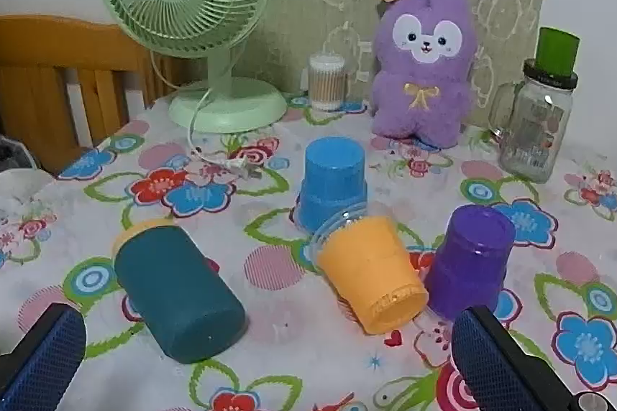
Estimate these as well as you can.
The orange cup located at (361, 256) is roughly 6.1 cm across.
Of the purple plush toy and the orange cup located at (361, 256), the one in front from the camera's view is the orange cup.
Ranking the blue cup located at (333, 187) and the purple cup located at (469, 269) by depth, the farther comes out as the blue cup.
